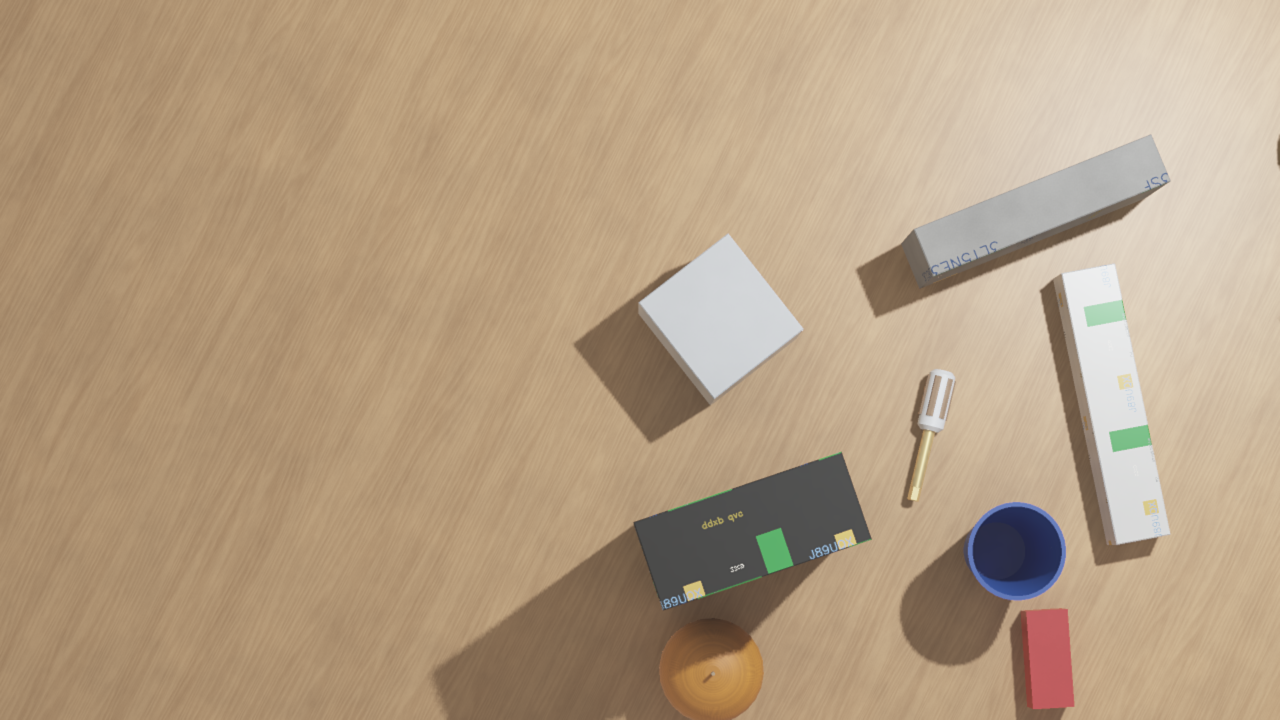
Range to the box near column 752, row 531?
around 159 cm
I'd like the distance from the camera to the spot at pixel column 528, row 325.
around 181 cm
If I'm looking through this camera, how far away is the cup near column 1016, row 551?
around 180 cm
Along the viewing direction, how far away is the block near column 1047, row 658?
around 177 cm
